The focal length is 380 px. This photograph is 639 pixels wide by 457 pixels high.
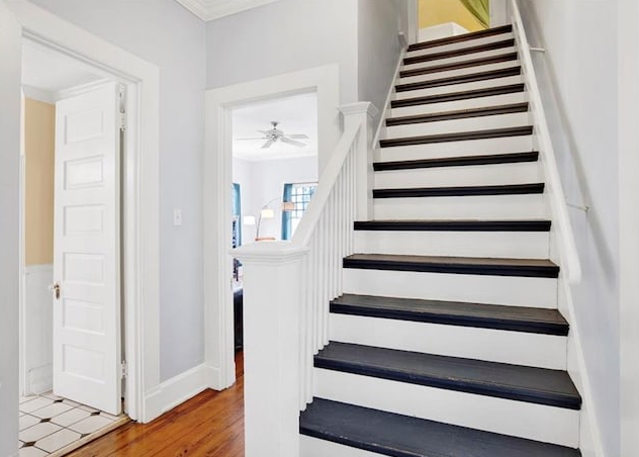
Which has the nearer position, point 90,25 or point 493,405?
point 493,405

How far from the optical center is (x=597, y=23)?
127 centimetres

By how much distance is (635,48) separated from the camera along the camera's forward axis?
93 centimetres

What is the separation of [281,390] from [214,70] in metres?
2.49

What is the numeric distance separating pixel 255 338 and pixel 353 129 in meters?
1.43

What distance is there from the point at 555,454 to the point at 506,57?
3.12 meters

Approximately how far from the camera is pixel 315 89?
2591 mm

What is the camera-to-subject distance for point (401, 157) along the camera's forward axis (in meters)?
2.81

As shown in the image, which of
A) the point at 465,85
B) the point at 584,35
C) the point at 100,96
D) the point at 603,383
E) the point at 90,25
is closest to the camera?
the point at 603,383

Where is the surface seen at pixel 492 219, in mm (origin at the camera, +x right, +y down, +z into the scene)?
(1036, -51, 2262)

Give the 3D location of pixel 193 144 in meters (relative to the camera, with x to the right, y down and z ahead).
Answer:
(-0.95, -0.64, 2.85)

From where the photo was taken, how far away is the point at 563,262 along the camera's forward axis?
1.57 metres

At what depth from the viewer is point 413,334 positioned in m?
1.77

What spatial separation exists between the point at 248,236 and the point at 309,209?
6769mm

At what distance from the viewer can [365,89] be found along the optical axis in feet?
8.56

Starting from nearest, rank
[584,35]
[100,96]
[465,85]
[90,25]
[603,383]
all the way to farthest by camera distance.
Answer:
[603,383] → [584,35] → [90,25] → [100,96] → [465,85]

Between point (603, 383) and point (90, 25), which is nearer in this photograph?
point (603, 383)

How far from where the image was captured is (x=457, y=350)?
66.7 inches

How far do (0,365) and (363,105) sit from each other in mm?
2282

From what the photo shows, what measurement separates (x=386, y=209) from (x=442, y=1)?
4.37 m

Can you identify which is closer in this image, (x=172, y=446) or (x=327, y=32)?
(x=172, y=446)

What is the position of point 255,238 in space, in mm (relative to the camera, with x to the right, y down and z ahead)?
(-1424, 214, 8395)

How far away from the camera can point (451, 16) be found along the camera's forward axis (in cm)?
537
